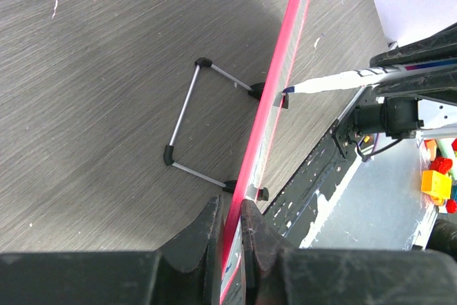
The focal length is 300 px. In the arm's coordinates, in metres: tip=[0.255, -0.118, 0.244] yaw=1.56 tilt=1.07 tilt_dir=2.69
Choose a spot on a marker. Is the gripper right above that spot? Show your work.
Marker: pixel (356, 79)
Spot straight below the gripper: (103, 189)
Error right in the picture ≈ 0.067 m
Error up in the picture ≈ 0.070 m
Picture right, in the arm's axes = (cos(yaw), sin(yaw)) = (cos(1.56), sin(1.56)) = (0.011, 1.000)
Picture up, in the arm's axes = (-sin(yaw), cos(yaw)) = (-1.000, 0.011)
Move = error right × picture right + error up × picture up = 0.067 × (0.011, 1.000) + 0.070 × (-1.000, 0.011) = (-0.069, 0.068) m
New position = tip + move = (0.255, -0.118) + (-0.069, 0.068) = (0.186, -0.050) m
Length of the move = √((-0.069)² + 0.068²) = 0.097 m
Lined up (within 0.02 m)? 0.097 ≥ 0.02, so no
